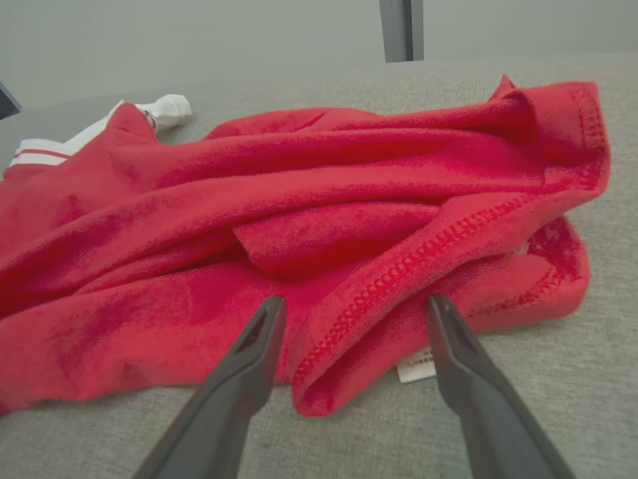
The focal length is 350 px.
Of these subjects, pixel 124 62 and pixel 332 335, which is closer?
pixel 332 335

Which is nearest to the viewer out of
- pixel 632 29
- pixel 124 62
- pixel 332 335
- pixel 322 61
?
pixel 332 335

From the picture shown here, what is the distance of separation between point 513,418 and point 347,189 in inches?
3.29

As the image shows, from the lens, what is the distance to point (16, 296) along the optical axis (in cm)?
15.2

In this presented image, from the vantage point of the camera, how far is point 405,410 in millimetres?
103

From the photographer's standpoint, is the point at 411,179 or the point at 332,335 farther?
the point at 411,179

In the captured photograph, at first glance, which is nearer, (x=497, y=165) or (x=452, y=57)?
(x=497, y=165)

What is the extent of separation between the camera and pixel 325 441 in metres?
0.104

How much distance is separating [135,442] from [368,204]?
0.379ft

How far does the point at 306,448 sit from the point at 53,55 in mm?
1058

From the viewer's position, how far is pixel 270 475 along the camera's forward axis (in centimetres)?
10.2

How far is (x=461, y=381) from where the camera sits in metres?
0.075

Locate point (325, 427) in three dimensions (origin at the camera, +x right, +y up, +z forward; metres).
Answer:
(0.002, -0.060, 0.106)

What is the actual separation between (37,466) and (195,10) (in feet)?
2.456

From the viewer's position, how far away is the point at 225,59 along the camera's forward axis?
0.726 meters

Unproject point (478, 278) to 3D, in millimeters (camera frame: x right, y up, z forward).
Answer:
(49, -12, 103)

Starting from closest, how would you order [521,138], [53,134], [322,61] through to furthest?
[521,138] < [53,134] < [322,61]

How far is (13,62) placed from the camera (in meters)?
0.890

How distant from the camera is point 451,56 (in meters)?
0.578

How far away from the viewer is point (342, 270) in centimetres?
12.6

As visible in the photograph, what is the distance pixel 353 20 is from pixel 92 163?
0.539 metres

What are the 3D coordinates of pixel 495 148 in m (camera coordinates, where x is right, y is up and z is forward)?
(0.063, 0.033, 0.122)

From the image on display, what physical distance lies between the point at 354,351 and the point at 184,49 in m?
0.803
